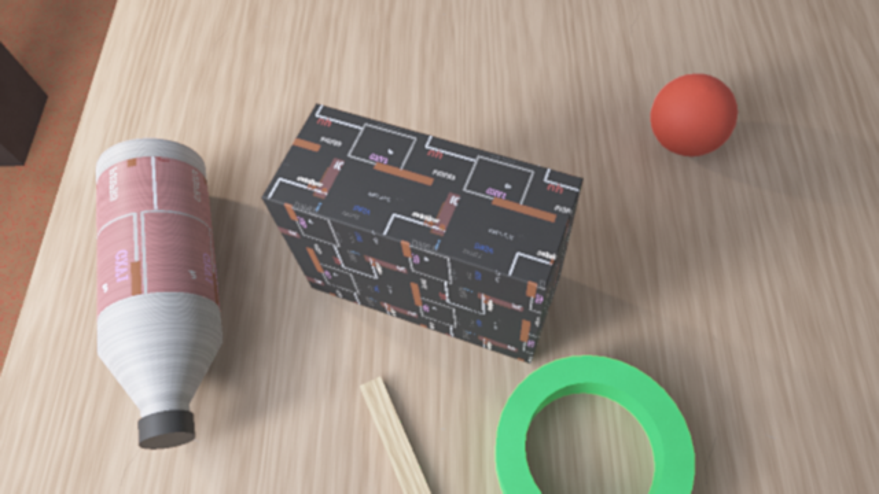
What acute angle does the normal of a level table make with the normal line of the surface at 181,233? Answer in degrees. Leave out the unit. 47
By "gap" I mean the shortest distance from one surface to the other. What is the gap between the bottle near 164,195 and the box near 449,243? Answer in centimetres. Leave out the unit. 5.4
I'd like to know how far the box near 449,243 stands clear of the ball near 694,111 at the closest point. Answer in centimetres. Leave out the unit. 11.5
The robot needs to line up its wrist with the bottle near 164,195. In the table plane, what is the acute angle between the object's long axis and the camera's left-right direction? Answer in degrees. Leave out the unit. 76
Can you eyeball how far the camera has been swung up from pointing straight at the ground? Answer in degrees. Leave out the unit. 28
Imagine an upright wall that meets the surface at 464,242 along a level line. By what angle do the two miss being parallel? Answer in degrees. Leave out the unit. 90
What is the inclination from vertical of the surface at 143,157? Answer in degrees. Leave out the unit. 76
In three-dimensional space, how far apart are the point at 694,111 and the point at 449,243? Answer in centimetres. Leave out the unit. 21.3
